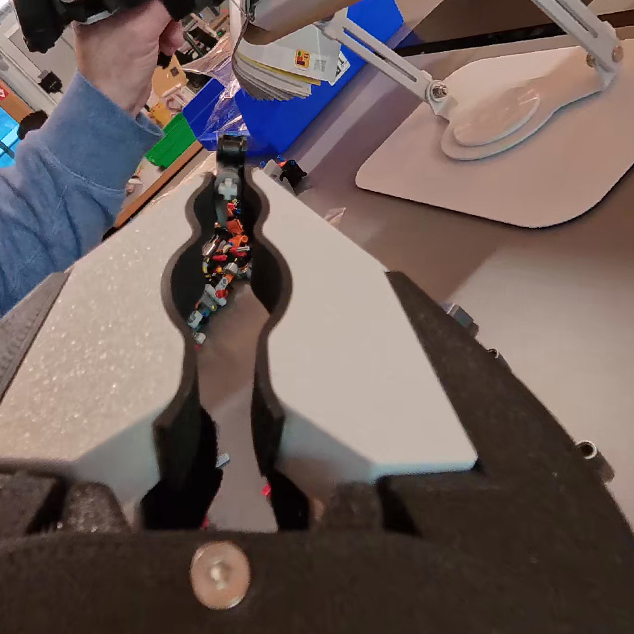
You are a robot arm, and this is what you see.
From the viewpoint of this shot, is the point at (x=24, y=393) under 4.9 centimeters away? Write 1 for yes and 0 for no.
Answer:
0
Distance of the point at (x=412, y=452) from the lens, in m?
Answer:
0.072 meters
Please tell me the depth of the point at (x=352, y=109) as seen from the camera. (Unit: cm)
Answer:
58.9 centimeters
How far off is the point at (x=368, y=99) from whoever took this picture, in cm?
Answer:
57.8 centimeters
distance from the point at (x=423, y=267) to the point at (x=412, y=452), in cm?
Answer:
29.0 centimeters
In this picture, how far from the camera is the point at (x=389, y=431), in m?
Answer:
0.074 meters
